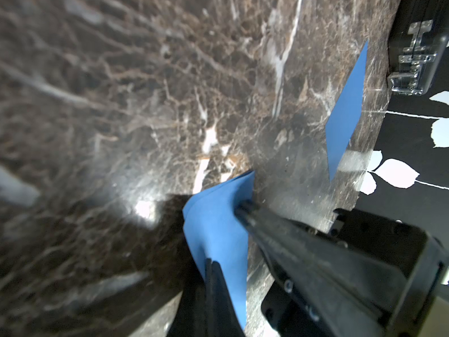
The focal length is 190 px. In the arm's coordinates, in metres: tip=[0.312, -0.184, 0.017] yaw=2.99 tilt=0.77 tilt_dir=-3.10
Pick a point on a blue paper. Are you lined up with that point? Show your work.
Blue paper: pixel (215, 234)
Going straight down, the gripper lands at: (200, 262)
Offset right in the picture ≈ 0.008 m
Offset up in the picture ≈ 0.014 m
Picture right, in the arm's axes = (cos(yaw), sin(yaw)) = (cos(2.99), sin(2.99)) = (-0.989, 0.151)
Picture up, in the arm's axes = (-sin(yaw), cos(yaw)) = (-0.151, -0.989)
Move = offset right · picture right + offset up · picture up = 0.008 · (-0.989, 0.151) + 0.014 · (-0.151, -0.989) = (-0.010, -0.013) m
New position = tip + move = (0.312, -0.184) + (-0.010, -0.013) = (0.302, -0.197) m
Distance to move = √((-0.010)² + (-0.013)²) = 0.016 m
Lined up (within 0.02 m)? 0.016 < 0.02, so yes
